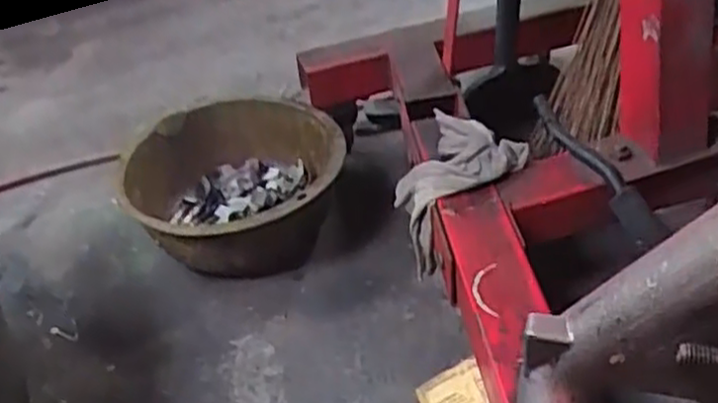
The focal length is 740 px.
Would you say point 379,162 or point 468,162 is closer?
point 468,162

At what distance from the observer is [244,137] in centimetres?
124.1

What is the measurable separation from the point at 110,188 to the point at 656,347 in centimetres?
110.2

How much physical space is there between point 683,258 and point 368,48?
102.5 centimetres

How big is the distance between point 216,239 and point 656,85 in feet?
1.945

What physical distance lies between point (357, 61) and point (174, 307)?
493 mm

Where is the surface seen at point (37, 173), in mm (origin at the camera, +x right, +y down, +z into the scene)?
(-561, -49, 1297)

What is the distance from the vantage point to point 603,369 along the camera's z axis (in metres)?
0.261

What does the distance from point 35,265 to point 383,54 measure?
2.067 ft

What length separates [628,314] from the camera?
248mm

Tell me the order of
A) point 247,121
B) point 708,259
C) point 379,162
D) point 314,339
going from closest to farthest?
point 708,259 < point 314,339 < point 247,121 < point 379,162

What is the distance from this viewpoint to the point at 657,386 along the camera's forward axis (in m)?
0.257

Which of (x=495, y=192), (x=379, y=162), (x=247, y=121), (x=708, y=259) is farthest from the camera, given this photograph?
(x=379, y=162)

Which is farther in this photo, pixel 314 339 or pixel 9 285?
pixel 9 285

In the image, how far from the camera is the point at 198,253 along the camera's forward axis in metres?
1.023

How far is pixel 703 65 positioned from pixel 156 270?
0.791 meters

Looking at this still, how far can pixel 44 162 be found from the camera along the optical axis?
1320 mm

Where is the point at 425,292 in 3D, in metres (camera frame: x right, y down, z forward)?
(0.091, 0.125, 1.017)

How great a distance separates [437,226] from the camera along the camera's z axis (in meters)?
0.865

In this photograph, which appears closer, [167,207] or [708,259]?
[708,259]

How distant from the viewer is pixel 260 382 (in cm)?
91.7

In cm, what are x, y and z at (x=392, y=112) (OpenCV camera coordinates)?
(5.8, -15.8, 131.1)

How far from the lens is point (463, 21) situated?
1308 mm
